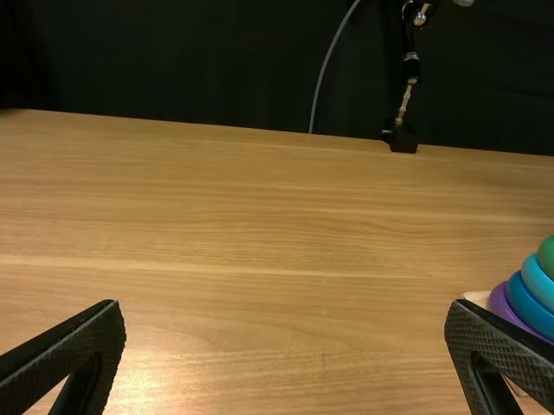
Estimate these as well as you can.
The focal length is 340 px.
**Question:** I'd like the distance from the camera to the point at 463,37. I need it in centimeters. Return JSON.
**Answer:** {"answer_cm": 61.5}

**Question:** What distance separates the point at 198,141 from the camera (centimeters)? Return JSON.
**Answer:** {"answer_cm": 53.7}

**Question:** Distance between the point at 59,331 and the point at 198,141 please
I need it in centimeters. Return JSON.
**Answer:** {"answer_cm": 49.5}

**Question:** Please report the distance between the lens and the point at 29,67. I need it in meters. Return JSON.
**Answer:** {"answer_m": 0.596}

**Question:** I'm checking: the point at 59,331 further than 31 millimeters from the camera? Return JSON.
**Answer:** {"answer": true}

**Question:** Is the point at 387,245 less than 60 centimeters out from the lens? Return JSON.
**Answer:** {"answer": true}

